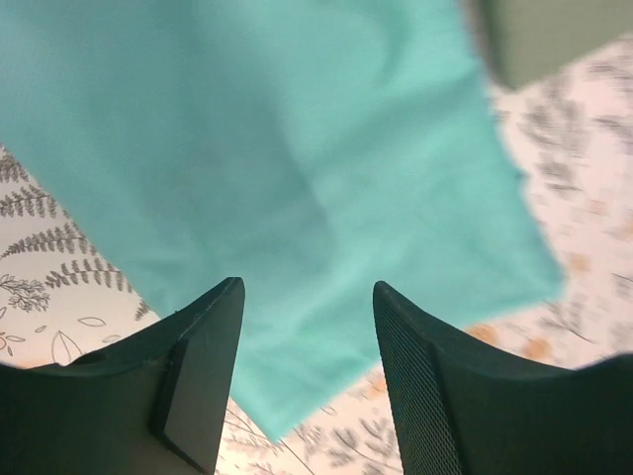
To grasp the teal t-shirt located at [277, 148], the jaws have to slide left.
Projected onto the approach axis, the distance from the fingertips to the teal t-shirt located at [277, 148] comes to 0.069 m.
